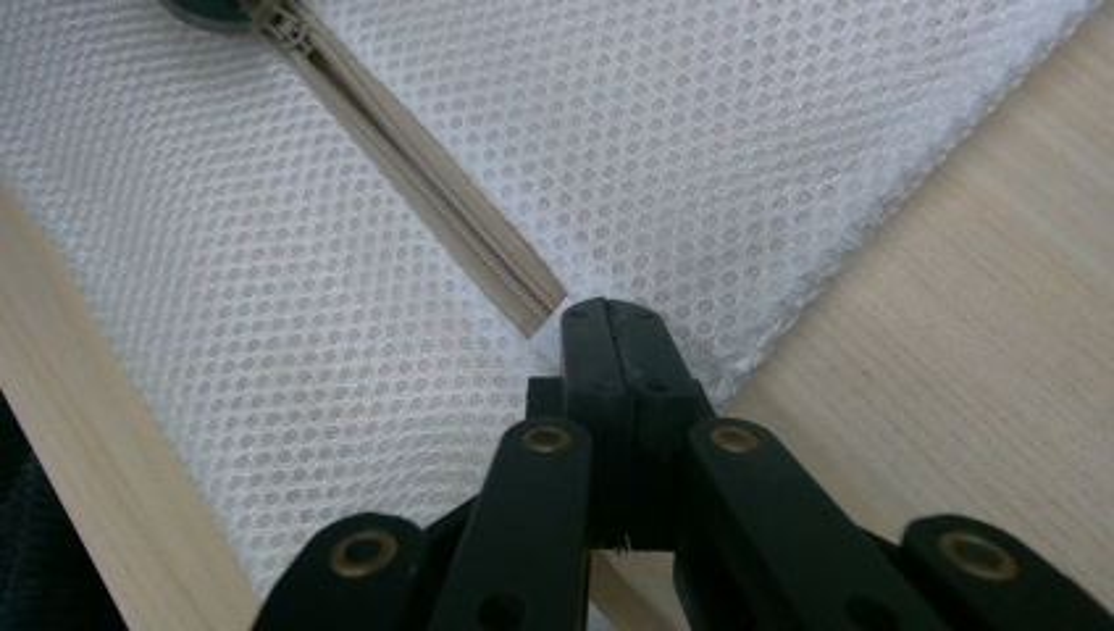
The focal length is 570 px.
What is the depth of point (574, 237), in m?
0.119
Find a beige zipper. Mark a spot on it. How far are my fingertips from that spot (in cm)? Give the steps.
Where the fingertips would meet: pixel (601, 348), depth ~ 11.2 cm
Beige zipper: pixel (434, 209), depth ~ 12.7 cm
Ahead = object depth - fingertip depth = 12.7 - 11.2 = 1.5 cm
Right of the fingertips ~ -3.6 cm
Down from the fingertips ~ -3.0 cm
Straight-line distance = sqrt(ahead**2 + right**2 + down**2) = sqrt(1.5**2 + (-3.6)**2 + (-3.0)**2) = 4.9 cm
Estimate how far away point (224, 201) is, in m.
0.135
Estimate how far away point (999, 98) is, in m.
0.109
